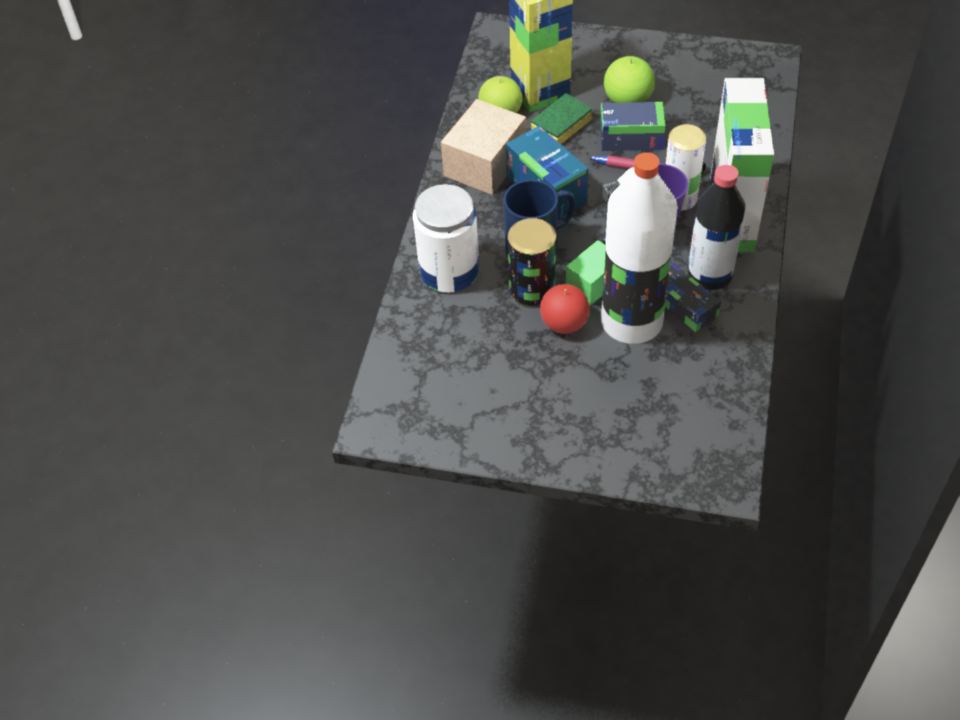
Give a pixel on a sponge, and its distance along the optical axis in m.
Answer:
[563, 117], 2.033 m

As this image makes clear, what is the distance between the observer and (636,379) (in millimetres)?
1752

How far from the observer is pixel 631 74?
202.1 cm

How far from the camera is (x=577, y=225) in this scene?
192.7 cm

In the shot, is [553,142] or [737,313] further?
[553,142]

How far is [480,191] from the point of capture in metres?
1.978

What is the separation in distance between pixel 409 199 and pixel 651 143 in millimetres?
967

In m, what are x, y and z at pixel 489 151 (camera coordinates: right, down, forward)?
(0.014, -0.315, 1.925)

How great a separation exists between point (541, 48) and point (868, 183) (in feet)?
3.815

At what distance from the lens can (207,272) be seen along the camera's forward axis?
108.82 inches

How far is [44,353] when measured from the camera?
8.683 ft

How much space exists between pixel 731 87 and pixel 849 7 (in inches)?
63.29

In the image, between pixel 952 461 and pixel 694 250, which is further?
pixel 694 250

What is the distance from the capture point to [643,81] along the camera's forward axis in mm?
2024

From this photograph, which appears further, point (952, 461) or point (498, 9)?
point (498, 9)

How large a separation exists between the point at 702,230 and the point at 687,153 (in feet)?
0.469

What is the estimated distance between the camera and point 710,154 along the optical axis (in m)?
2.007

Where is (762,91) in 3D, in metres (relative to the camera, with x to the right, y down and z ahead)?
(0.399, -0.379, 1.797)
